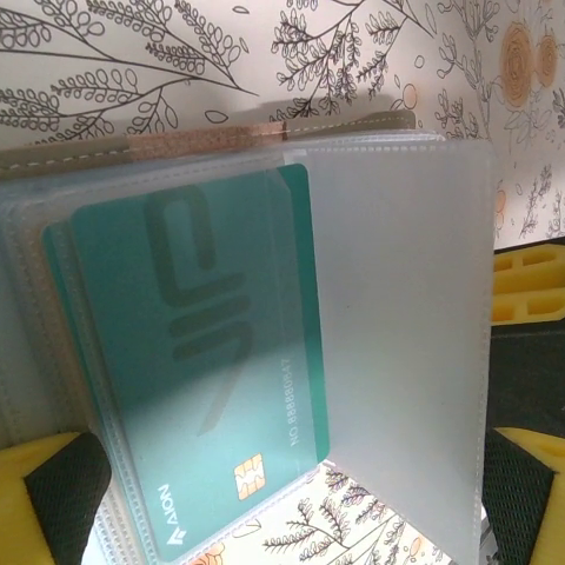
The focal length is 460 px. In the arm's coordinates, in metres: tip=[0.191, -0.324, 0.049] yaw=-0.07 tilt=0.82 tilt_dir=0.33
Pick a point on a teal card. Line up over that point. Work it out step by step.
Teal card: pixel (195, 390)
Going straight down, the gripper lands at: (224, 417)
Error right in the image: about -0.008 m
Error up in the image: about 0.009 m
Image right, in the arm's axes = (cos(yaw), sin(yaw)) = (cos(-0.07), sin(-0.07)) = (0.998, -0.070)
Image up, in the arm's axes = (-sin(yaw), cos(yaw)) = (0.070, 0.998)
Move = error right * image right + error up * image up = -0.008 * (0.998, -0.070) + 0.009 * (0.070, 0.998) = (-0.007, 0.010) m
New position = tip + move = (0.191, -0.324) + (-0.007, 0.010) = (0.184, -0.314) m
Distance to move = sqrt((-0.007)^2 + 0.010^2) = 0.012 m
Lined up to begin with (within 0.02 m)? 0.012 < 0.02, so yes
